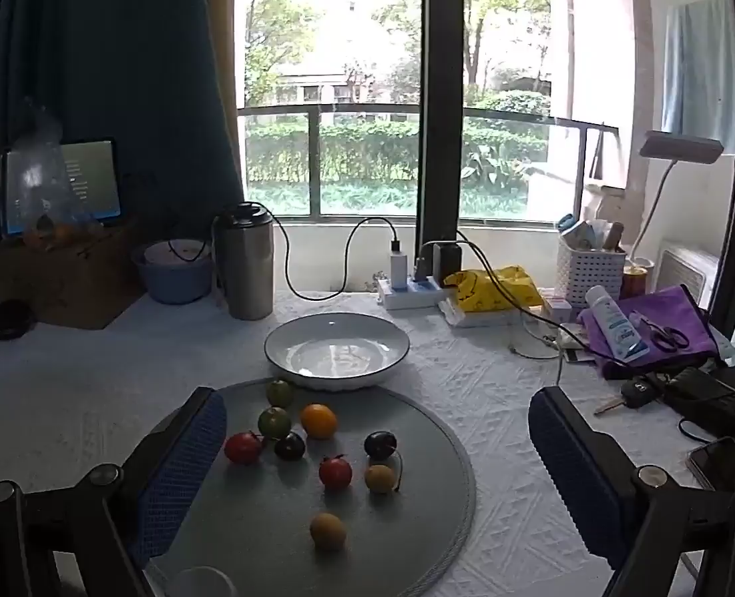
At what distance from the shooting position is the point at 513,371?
48.1 centimetres

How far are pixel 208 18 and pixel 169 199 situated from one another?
0.368 m

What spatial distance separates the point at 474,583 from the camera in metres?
0.232

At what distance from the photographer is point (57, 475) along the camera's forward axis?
0.286 m

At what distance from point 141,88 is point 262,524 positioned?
0.735m

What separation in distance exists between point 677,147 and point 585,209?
1879mm

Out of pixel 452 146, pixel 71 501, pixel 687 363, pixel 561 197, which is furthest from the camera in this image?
pixel 561 197

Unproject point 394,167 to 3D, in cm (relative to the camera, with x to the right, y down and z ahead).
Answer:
(13.8, -68.2, 207.0)

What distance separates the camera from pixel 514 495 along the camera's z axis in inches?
12.07

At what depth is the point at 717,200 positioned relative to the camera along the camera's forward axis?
1678 mm

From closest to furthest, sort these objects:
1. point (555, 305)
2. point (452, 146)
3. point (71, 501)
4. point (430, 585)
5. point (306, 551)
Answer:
point (71, 501) → point (430, 585) → point (306, 551) → point (555, 305) → point (452, 146)

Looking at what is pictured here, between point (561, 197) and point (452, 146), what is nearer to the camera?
point (452, 146)

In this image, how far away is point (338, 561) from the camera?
0.254 metres

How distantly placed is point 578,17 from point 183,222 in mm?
2281

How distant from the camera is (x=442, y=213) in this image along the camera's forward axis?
2.370ft

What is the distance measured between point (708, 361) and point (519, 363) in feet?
0.902

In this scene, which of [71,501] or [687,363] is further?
[687,363]

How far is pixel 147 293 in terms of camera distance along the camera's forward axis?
0.687 m

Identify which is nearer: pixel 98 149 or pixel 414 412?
pixel 414 412

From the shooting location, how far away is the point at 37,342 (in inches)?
19.16

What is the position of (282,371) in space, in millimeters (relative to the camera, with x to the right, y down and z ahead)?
(-93, 81, 441)

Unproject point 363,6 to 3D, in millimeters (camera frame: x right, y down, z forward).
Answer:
(-27, -1319, 1521)

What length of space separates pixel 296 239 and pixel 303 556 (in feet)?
6.646
